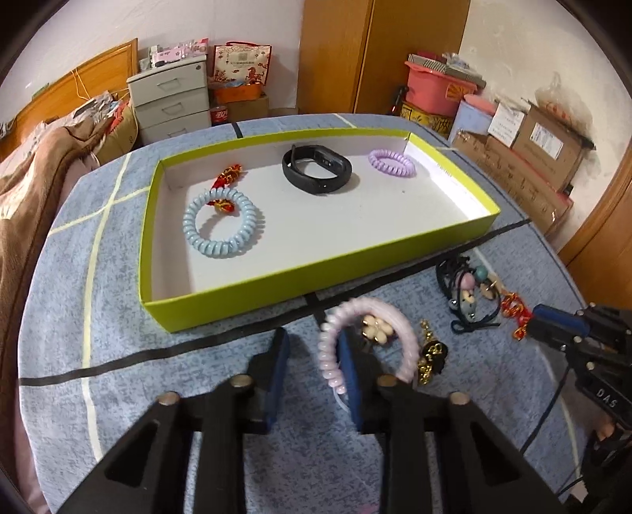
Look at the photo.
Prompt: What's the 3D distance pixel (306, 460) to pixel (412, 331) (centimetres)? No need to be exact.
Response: 8 cm

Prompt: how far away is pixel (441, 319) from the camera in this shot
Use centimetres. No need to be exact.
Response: 14 cm

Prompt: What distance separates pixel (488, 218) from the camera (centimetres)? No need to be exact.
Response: 16 cm

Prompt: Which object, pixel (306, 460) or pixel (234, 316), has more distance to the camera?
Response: pixel (234, 316)

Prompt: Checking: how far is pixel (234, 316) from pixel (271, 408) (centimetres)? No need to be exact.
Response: 7 cm

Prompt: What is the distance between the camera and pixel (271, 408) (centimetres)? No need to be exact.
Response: 7 cm

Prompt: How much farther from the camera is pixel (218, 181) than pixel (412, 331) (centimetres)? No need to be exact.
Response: 7 cm

